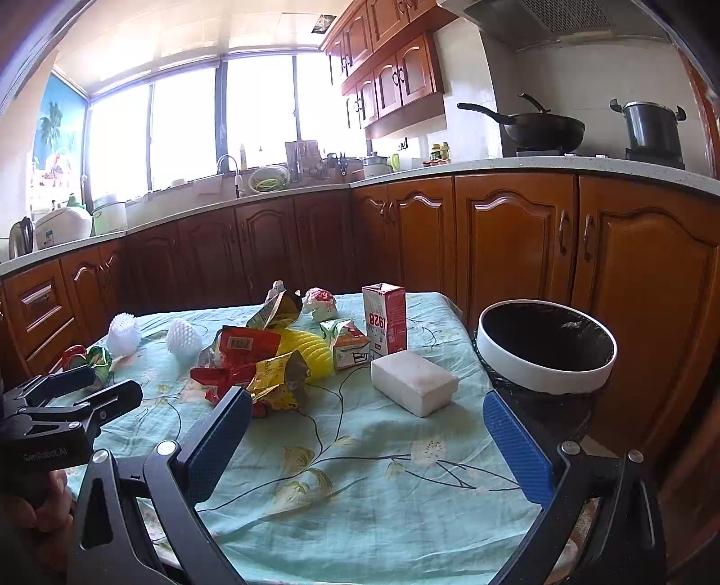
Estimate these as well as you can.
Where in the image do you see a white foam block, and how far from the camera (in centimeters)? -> (414, 381), 23.9 cm
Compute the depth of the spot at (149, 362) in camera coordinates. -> 35.6 cm
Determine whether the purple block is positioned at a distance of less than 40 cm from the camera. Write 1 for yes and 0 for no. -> This photo doesn't show any purple block.
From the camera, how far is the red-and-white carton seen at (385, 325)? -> 32.9 cm
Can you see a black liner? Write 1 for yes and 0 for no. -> 1
